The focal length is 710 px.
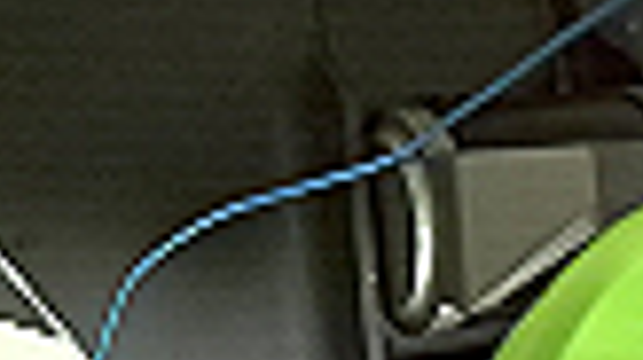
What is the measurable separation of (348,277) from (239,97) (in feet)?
0.39

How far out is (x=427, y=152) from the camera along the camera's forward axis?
346 millimetres

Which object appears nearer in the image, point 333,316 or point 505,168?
point 505,168

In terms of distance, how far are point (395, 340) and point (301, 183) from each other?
10.3cm

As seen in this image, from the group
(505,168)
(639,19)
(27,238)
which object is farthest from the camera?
(639,19)

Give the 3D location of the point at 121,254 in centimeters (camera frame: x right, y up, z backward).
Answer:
(-10.7, -4.0, -38.2)

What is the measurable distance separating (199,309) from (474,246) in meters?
0.15

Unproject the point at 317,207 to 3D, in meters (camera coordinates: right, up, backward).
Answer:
(-0.002, -0.015, -0.399)

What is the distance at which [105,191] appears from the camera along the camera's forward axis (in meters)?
0.39

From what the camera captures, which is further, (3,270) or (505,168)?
(3,270)

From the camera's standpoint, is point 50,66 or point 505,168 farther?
point 50,66

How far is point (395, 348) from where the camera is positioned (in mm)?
402

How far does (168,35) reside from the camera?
40.6 cm

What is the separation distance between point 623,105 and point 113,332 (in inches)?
12.14

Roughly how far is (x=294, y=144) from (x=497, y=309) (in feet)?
0.48

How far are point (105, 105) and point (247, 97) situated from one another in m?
0.08

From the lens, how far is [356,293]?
38.1cm

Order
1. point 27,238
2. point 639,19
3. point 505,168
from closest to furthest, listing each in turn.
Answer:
1. point 505,168
2. point 27,238
3. point 639,19

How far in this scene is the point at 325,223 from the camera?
399mm

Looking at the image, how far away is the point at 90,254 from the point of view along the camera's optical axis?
37.9cm

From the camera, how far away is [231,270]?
0.39m

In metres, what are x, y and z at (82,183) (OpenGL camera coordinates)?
(-0.129, -0.002, -0.385)

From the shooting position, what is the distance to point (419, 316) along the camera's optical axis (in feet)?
1.17
